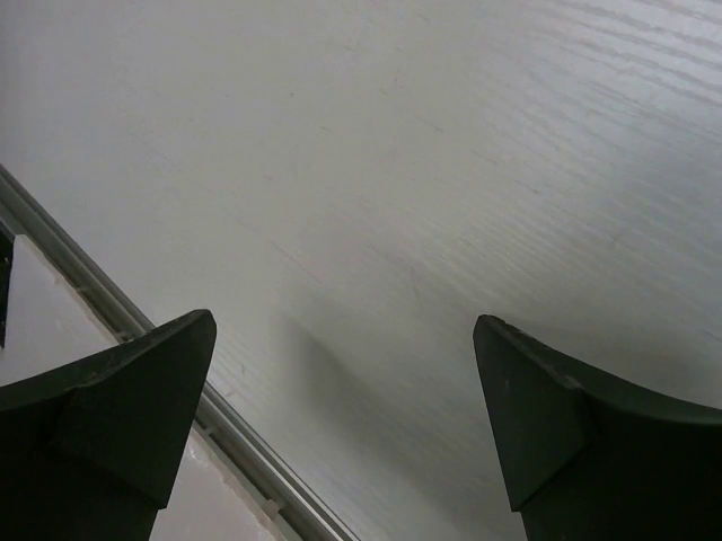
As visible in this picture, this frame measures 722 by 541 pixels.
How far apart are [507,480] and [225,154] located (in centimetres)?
17.3

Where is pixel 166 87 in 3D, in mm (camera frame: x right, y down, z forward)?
(-97, -94, 217)

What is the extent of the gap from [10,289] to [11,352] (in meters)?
0.06

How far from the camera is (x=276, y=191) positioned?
19.0 cm

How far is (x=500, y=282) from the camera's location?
0.14 m

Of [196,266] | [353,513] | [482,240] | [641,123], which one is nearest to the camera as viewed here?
[641,123]

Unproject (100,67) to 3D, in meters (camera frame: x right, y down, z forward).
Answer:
(-0.145, -0.117, 0.244)

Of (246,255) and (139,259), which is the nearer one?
(246,255)

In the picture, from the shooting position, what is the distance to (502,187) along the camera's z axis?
14.0cm

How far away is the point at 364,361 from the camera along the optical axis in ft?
0.59

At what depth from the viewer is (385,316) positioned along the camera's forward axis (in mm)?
171

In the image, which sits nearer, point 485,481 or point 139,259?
point 485,481

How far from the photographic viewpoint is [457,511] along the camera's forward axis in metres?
0.17

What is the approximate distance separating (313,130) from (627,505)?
155 millimetres

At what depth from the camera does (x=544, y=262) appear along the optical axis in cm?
13.7

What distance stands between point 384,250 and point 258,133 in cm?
7.8

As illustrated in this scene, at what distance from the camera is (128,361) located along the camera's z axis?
101mm

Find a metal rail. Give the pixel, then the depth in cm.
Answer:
(236, 435), 23.2 cm
